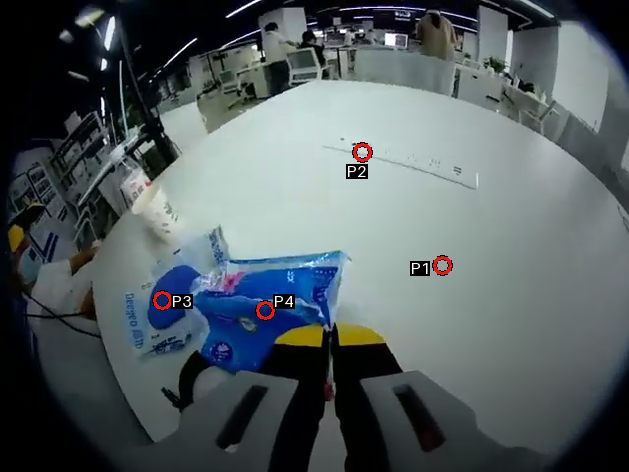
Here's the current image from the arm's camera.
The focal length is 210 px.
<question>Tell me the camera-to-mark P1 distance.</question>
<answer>19.7cm</answer>
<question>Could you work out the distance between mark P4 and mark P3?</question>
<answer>18.3cm</answer>
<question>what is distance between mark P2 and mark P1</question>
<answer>23.7cm</answer>
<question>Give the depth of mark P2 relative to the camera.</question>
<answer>34.5cm</answer>
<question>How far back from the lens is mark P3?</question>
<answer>20.0cm</answer>
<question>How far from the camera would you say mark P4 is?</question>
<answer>13.9cm</answer>
